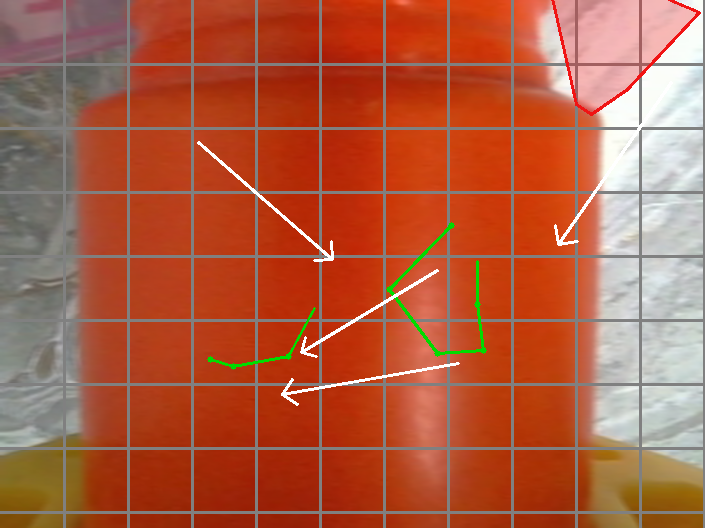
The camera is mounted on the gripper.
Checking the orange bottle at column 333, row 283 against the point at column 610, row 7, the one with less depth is the orange bottle at column 333, row 283.
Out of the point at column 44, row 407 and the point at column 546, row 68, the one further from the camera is the point at column 44, row 407.
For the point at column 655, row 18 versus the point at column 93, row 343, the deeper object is the point at column 655, row 18.
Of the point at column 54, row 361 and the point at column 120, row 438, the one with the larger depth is the point at column 54, row 361.
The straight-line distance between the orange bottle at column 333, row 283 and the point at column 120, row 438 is 0.026 metres.
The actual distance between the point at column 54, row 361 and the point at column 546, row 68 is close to 0.143 metres.
